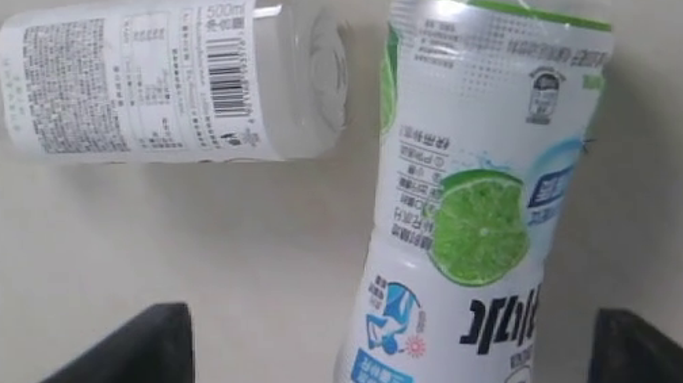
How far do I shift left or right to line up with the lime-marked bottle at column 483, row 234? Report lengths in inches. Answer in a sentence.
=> Taken left-right from the claw, the lime-marked bottle at column 483, row 234 is located 1.0 inches right.
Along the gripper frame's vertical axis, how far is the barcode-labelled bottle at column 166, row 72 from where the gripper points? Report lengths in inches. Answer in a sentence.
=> The gripper's vertical error to the barcode-labelled bottle at column 166, row 72, expressed in its own frame, is 1.0 inches up.
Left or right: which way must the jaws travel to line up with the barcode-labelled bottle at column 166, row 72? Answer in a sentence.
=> The lateral correction needed for the barcode-labelled bottle at column 166, row 72 is to the left.
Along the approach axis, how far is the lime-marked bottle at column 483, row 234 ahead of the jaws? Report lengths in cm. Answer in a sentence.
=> For the fingertips to be even with the lime-marked bottle at column 483, row 234, the arm must advance 7.5 centimeters.
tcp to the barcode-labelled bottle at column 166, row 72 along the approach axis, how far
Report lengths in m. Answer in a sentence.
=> Counting only the direction the gripper points, the barcode-labelled bottle at column 166, row 72 is ahead of the jaw tips by 0.119 meters.
